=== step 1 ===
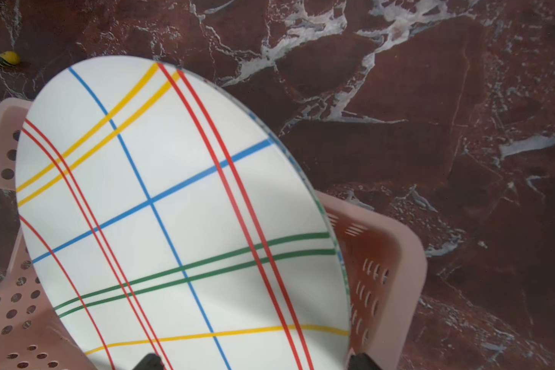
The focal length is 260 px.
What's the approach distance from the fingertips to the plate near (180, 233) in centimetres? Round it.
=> 5
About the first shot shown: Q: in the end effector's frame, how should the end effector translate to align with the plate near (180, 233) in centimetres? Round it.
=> left 4, up 2
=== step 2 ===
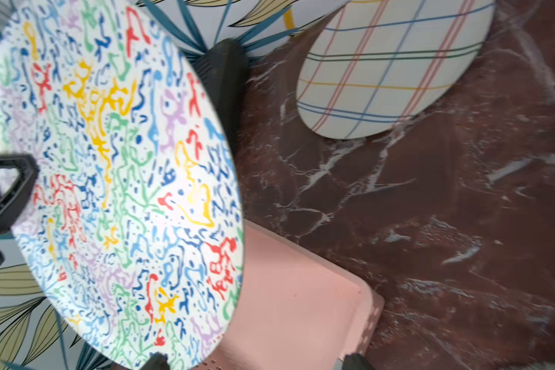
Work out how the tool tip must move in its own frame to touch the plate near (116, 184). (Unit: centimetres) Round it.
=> left 10, up 3, forward 10
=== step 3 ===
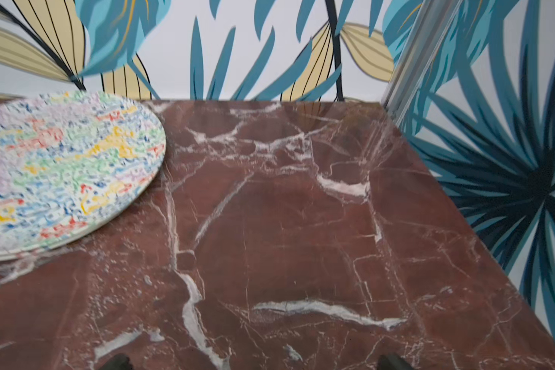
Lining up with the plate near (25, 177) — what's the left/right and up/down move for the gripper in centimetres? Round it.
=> left 25, up 0
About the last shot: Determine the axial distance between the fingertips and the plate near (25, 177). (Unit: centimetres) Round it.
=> 21
